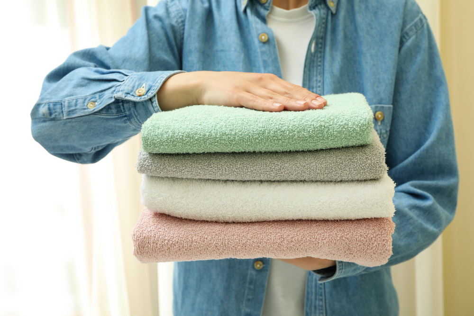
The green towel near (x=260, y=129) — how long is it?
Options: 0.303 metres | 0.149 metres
0.303 metres
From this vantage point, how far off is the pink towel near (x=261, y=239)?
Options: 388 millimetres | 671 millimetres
671 millimetres
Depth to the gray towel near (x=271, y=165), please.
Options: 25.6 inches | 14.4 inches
25.6 inches
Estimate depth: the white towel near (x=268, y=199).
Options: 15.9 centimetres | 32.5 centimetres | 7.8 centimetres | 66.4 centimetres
66.4 centimetres
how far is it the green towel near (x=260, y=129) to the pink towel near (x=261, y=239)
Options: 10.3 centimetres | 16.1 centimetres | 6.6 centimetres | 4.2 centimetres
16.1 centimetres
